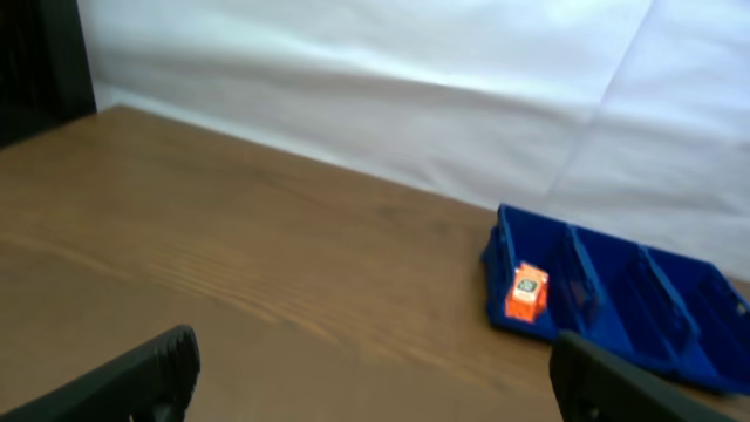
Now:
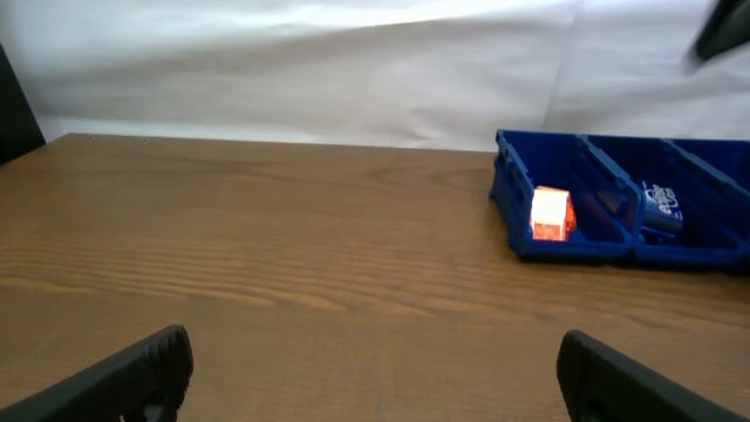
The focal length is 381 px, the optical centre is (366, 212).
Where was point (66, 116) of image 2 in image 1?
[118, 87]
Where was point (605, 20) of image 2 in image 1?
[618, 126]
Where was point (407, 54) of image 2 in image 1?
[438, 111]
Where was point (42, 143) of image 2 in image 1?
[94, 110]
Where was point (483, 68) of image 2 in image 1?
[502, 139]
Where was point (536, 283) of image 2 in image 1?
[499, 351]
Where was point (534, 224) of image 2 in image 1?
[509, 300]
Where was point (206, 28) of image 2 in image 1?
[265, 45]
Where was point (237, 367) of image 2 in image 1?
[242, 373]
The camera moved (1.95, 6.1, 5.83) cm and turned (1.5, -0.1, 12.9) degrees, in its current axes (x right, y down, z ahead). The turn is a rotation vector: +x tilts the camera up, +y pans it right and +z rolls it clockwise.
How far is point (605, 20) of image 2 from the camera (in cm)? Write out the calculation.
Same point in image 1: (618, 126)
Lens distortion: small
Corrected for the turn = (618, 126) rotated by (-1.5, 0.1, -12.9) degrees = (593, 83)
Shift in y = 83 - 20 = 63 px
Pixels from centre = 83 - 212 = -129 px
Depth = (focal length * move down - pixels from centre * move ahead) / shift = (381 * 6.1 - (-129) * 5.83) / 63 = (2324.1 - (-752.07)) / 63 = 3076.17 / 63 = 48.8 cm
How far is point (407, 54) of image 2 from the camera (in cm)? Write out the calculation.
Same point in image 1: (438, 111)
Lens distortion: small
Corrected for the turn = (438, 111) rotated by (-1.5, 0.1, -12.9) degrees = (415, 108)
Shift in y = 108 - 54 = 54 px
Pixels from centre = 108 - 212 = -104 px
Depth = (focal length * move down - pixels from centre * move ahead) / shift = (381 * 6.1 - (-104) * 5.83) / 54 = (2324.1 - (-606.32)) / 54 = 2930.42 / 54 = 54.3 cm
